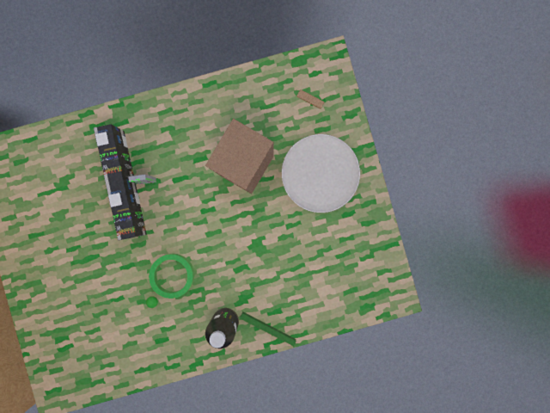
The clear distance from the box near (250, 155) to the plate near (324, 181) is 26 mm.
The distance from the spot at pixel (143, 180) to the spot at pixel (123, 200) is 59 mm.
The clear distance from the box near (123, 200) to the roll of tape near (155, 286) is 62 mm.
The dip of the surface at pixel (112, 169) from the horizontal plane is 0°.
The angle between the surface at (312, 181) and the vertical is 90°.
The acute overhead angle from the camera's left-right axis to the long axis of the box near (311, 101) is 28°.
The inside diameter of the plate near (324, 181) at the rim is 175 mm.
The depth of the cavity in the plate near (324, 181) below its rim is 17 mm.
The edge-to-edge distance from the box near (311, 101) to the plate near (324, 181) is 62 mm.
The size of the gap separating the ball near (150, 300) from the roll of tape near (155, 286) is 12 mm.
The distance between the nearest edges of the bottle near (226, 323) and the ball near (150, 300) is 129 mm.
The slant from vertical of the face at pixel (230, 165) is 90°.
